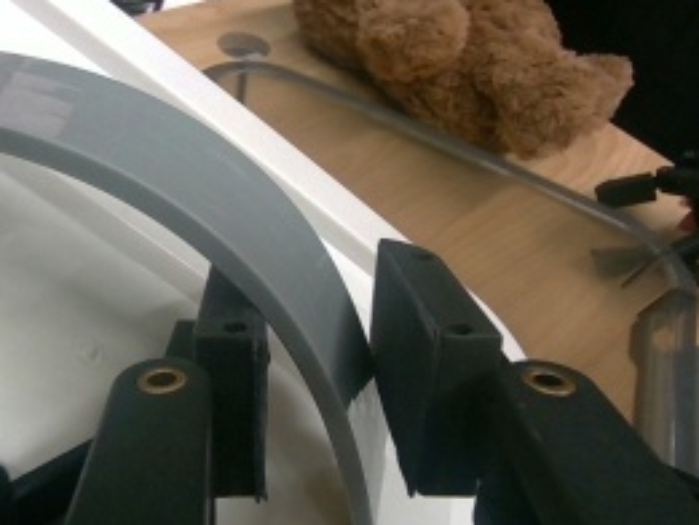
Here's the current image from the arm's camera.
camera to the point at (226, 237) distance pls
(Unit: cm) 7.7
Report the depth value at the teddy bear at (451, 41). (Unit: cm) 41.9
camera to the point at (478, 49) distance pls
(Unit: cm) 44.9
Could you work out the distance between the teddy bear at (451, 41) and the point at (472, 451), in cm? 38.6
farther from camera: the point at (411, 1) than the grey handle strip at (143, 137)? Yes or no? yes
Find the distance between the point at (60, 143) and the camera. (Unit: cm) 6.9
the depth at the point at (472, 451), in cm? 8.2
